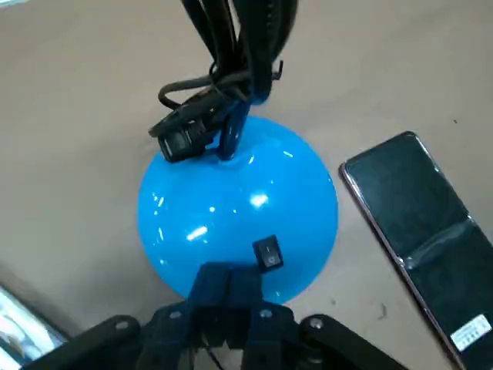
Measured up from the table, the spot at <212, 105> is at 9.0 centimetres.
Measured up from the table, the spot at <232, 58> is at 12.1 centimetres.
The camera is 21.0 centimetres above the table.
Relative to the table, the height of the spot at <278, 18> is 15.9 centimetres.
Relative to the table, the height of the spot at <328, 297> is 0.0 centimetres.
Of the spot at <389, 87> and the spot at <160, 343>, the spot at <389, 87> is lower.
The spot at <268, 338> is 12.5 centimetres above the table.
